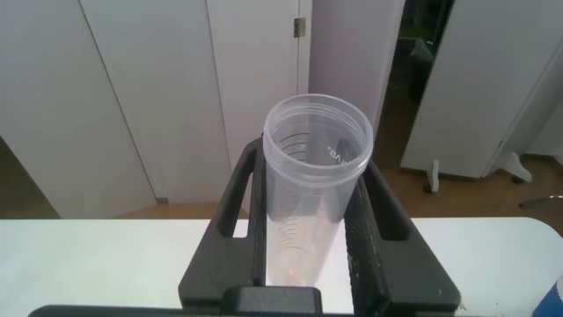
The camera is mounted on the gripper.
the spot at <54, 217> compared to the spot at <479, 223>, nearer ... spot at <479, 223>
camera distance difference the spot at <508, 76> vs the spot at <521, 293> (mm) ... 802
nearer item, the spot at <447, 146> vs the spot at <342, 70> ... spot at <342, 70>
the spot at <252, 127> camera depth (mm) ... 1074
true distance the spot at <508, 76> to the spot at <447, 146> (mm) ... 383
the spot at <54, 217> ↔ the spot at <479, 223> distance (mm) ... 1751
